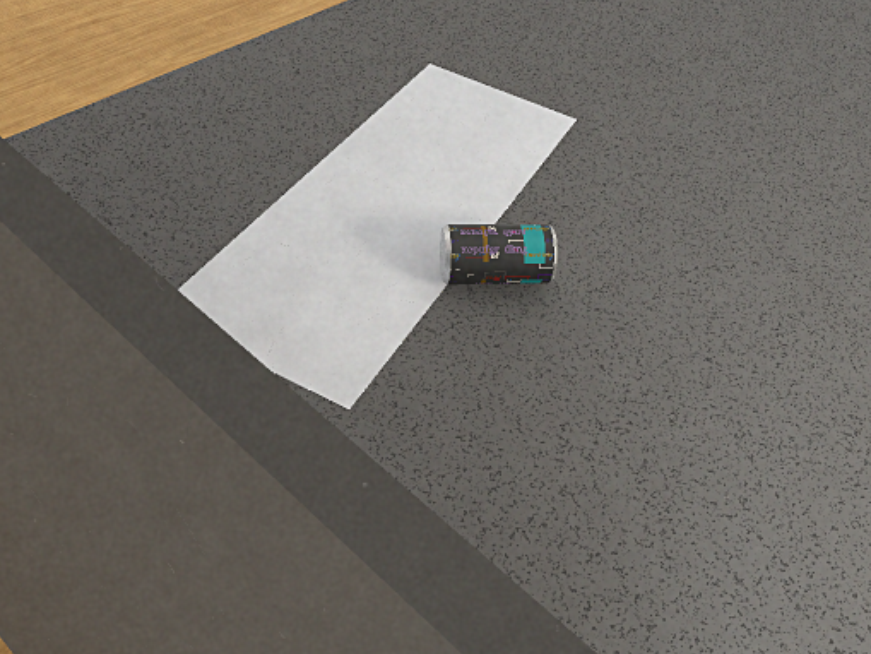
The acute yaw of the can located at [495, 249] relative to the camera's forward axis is 81 degrees.
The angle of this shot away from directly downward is 41 degrees.
